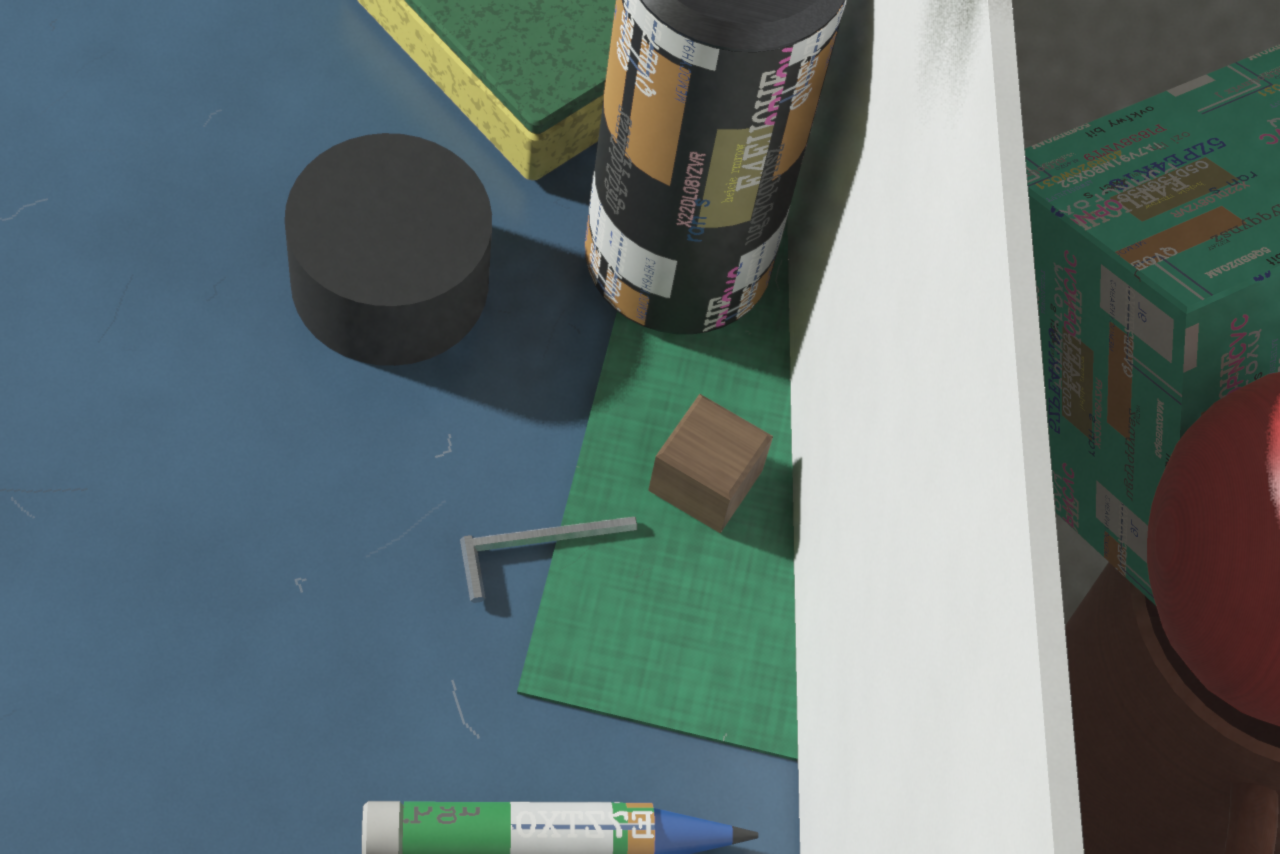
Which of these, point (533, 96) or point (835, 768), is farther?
point (533, 96)

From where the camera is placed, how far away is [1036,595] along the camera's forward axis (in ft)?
1.07

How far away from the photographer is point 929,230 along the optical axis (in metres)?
0.42

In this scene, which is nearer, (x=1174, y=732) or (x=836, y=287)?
(x=1174, y=732)

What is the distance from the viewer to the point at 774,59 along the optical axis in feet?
1.60

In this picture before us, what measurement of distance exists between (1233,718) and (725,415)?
151mm

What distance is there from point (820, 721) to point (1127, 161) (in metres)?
0.16

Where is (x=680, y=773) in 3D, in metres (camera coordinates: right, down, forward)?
(0.010, 0.087, 0.540)

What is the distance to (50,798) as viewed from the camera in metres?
0.52

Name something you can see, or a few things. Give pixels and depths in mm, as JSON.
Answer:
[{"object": "marker", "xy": [538, 829], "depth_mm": 514}, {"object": "hex key", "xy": [530, 538], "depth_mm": 561}]

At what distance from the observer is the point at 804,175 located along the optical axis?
591 mm

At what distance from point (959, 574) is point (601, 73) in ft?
0.87

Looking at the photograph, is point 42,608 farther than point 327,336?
No

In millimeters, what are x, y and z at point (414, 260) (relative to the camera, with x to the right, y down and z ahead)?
(-59, -44, 567)

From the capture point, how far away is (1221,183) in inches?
16.52

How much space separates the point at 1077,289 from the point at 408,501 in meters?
0.21

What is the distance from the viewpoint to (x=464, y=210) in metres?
0.58

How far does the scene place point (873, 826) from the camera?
17.34 inches
